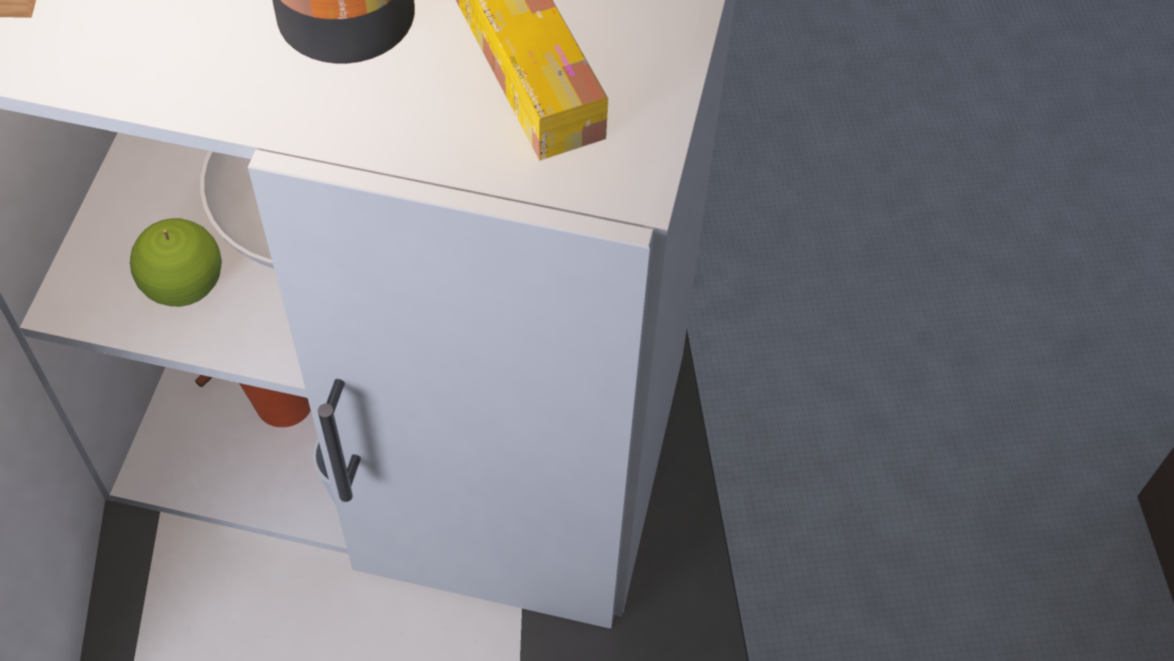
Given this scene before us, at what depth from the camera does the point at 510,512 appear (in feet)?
4.081

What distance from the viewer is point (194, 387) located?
151.4 centimetres

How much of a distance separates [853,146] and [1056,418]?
644 millimetres

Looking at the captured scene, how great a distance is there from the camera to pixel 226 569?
4.685 feet

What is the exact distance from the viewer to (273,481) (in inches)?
57.57

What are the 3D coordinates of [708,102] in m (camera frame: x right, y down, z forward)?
(0.082, -0.154, 1.056)

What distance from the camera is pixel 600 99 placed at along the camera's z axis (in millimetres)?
904

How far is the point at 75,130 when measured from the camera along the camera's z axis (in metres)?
1.226

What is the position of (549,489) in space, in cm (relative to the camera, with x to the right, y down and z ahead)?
(-2.9, 12.2, 119.3)

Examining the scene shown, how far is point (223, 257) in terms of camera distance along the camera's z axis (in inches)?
48.84

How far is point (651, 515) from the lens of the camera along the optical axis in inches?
57.79

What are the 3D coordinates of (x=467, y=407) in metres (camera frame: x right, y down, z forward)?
(-0.085, 0.055, 1.111)

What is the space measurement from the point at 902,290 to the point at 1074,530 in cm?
51.1

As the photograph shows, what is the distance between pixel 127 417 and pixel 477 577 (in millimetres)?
369

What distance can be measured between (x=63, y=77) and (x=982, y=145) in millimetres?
2238

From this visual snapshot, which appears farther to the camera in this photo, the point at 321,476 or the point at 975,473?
the point at 975,473

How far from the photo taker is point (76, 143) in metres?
1.233

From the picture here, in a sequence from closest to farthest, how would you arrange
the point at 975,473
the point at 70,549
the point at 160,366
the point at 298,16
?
1. the point at 298,16
2. the point at 70,549
3. the point at 160,366
4. the point at 975,473

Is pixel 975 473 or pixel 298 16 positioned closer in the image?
pixel 298 16

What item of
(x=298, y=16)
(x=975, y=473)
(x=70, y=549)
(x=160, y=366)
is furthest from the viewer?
(x=975, y=473)

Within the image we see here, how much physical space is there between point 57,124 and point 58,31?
235 mm

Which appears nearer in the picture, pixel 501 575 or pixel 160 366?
pixel 501 575

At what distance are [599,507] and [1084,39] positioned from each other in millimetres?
2216
